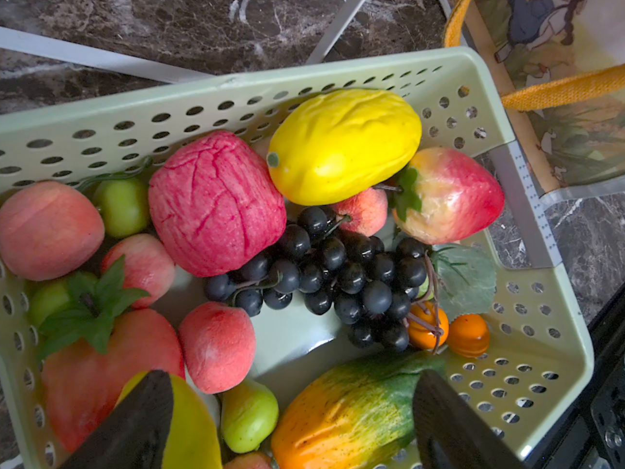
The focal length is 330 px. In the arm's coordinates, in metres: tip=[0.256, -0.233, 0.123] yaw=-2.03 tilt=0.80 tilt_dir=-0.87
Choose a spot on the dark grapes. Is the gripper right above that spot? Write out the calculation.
Dark grapes: at (333, 271)
Spot straight below the gripper: (231, 353)
Offset right in the picture ≈ 0.064 m
Offset up in the picture ≈ 0.038 m
Picture right, in the arm's axes = (cos(yaw), sin(yaw)) = (cos(-2.03), sin(-2.03)) = (-0.443, -0.896)
Picture up, in the arm's axes = (-sin(yaw), cos(yaw)) = (0.896, -0.443)
Move = offset right × picture right + offset up × picture up = 0.064 × (-0.443, -0.896) + 0.038 × (0.896, -0.443) = (0.006, -0.074) m
Goal = tip + move = (0.256, -0.233) + (0.006, -0.074) = (0.262, -0.307) m
Length of the move = √(0.006² + (-0.074)²) = 0.074 m
Lined up (within 0.02 m)? 0.074 ≥ 0.02, so no
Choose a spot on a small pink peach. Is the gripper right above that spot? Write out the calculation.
Small pink peach: at (217, 346)
Spot straight below the gripper: (231, 353)
Offset right in the picture ≈ -0.007 m
Offset up in the picture ≈ 0.003 m
Picture right, in the arm's axes = (cos(yaw), sin(yaw)) = (cos(-2.03), sin(-2.03)) = (-0.443, -0.896)
Picture up, in the arm's axes = (-sin(yaw), cos(yaw)) = (0.896, -0.443)
Move = offset right × picture right + offset up × picture up = -0.007 × (-0.443, -0.896) + 0.003 × (0.896, -0.443) = (0.006, 0.005) m
Goal = tip + move = (0.256, -0.233) + (0.006, 0.005) = (0.262, -0.228) m
Length of the move = √(0.006² + 0.005²) = 0.008 m
Lined up (within 0.02 m)? 0.008 < 0.02, so yes
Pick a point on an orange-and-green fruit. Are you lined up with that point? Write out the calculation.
Orange-and-green fruit: at (349, 416)
Spot straight below the gripper: (231, 353)
Offset right in the picture ≈ 0.063 m
Offset up in the picture ≈ -0.033 m
Picture right, in the arm's axes = (cos(yaw), sin(yaw)) = (cos(-2.03), sin(-2.03)) = (-0.443, -0.896)
Picture up, in the arm's axes = (-sin(yaw), cos(yaw)) = (0.896, -0.443)
Move = offset right × picture right + offset up × picture up = 0.063 × (-0.443, -0.896) + (-0.033) × (0.896, -0.443) = (-0.057, -0.042) m
Goal = tip + move = (0.256, -0.233) + (-0.057, -0.042) = (0.199, -0.275) m
Length of the move = √((-0.057)² + (-0.042)²) = 0.071 m
Lined up (within 0.02 m)? 0.071 ≥ 0.02, so no
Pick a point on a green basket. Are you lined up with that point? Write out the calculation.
Green basket: at (183, 90)
Spot straight below the gripper: (231, 353)
Offset right in the picture ≈ -0.033 m
Offset up in the picture ≈ 0.101 m
Picture right, in the arm's axes = (cos(yaw), sin(yaw)) = (cos(-2.03), sin(-2.03)) = (-0.443, -0.896)
Picture up, in the arm's axes = (-sin(yaw), cos(yaw)) = (0.896, -0.443)
Move = offset right × picture right + offset up × picture up = -0.033 × (-0.443, -0.896) + 0.101 × (0.896, -0.443) = (0.105, -0.015) m
Goal = tip + move = (0.256, -0.233) + (0.105, -0.015) = (0.361, -0.248) m
Length of the move = √(0.105² + (-0.015)²) = 0.106 m
Lined up (within 0.02 m)? 0.106 ≥ 0.02, so no
